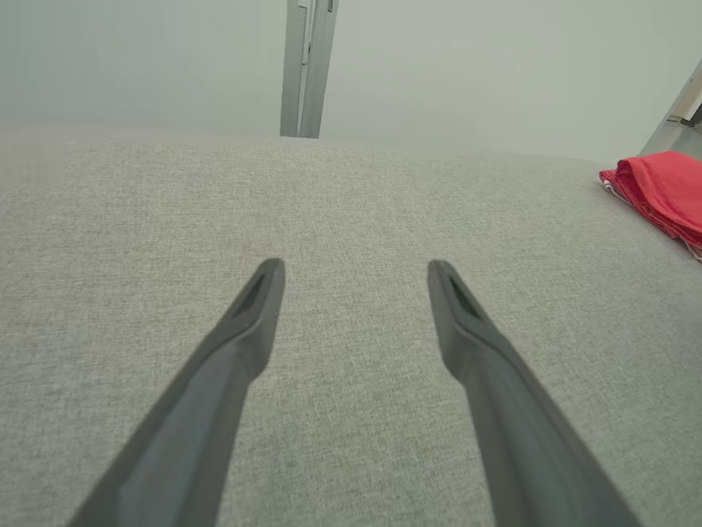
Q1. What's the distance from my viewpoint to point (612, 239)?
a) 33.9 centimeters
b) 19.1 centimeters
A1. a)

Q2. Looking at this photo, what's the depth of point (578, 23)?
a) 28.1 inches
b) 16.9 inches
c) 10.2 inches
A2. a)

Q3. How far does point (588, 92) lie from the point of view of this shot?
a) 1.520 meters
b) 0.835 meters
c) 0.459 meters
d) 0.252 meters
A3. b)

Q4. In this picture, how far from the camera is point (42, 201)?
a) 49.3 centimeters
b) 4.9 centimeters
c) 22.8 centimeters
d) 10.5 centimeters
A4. c)

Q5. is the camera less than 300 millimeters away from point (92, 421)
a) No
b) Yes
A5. b)

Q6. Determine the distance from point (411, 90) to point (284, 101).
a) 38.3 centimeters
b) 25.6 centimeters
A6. b)

